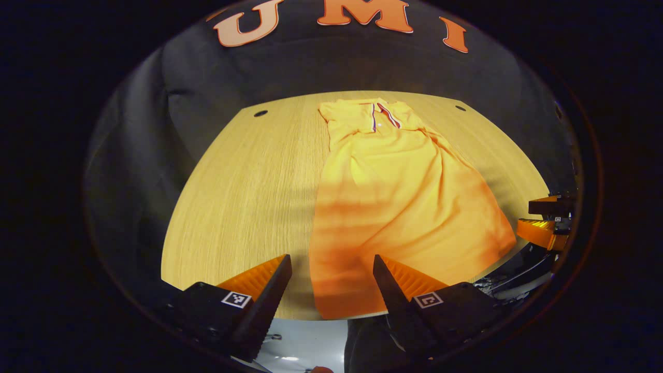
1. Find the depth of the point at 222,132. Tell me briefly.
The point at 222,132 appears at a camera distance of 47.3 centimetres.
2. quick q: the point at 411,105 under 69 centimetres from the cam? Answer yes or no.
yes
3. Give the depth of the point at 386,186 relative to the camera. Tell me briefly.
From where the picture was taken, the point at 386,186 is about 24.1 centimetres away.
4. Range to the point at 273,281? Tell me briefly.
The point at 273,281 appears at a camera distance of 9.7 centimetres.
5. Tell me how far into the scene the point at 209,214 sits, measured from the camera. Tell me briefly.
From the viewpoint of this photo, the point at 209,214 is 24.7 centimetres away.
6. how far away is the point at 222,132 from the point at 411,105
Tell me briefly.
The distance from the point at 411,105 to the point at 222,132 is 68.2 centimetres.
